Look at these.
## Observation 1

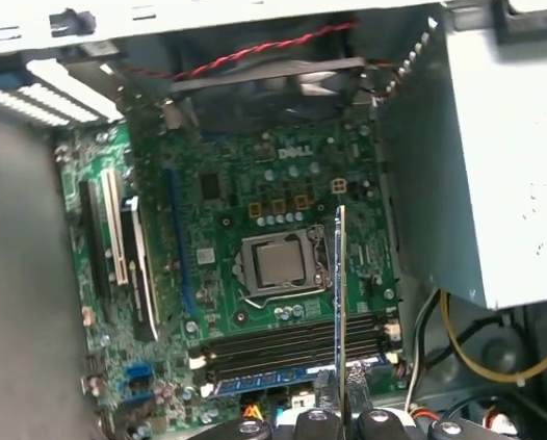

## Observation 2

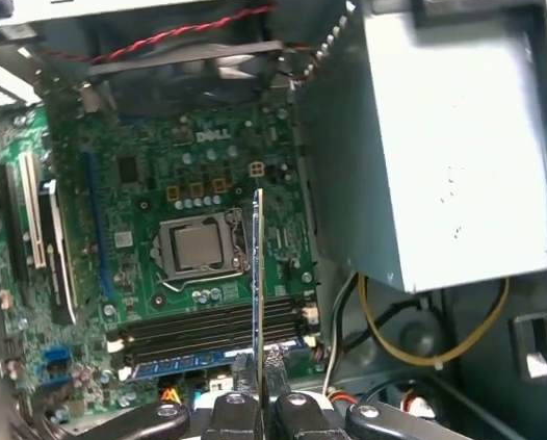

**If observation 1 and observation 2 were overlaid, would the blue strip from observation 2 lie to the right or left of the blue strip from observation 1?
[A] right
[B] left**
[B] left

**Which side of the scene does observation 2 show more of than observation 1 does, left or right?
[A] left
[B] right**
[B] right

